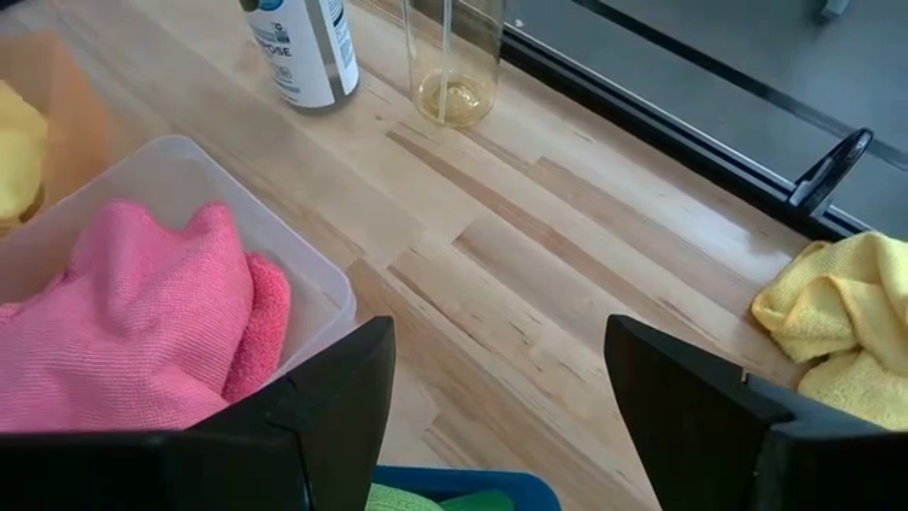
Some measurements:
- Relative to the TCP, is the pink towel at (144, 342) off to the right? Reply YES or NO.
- NO
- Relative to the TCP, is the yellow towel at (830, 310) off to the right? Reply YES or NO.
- YES
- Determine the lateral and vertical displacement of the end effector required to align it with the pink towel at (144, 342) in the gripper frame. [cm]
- 17 cm to the left; 6 cm down
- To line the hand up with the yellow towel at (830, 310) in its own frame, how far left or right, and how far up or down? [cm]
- 23 cm to the right; 8 cm down
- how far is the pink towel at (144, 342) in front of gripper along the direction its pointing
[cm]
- 10 cm
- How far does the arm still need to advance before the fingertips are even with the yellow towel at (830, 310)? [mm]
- 175 mm
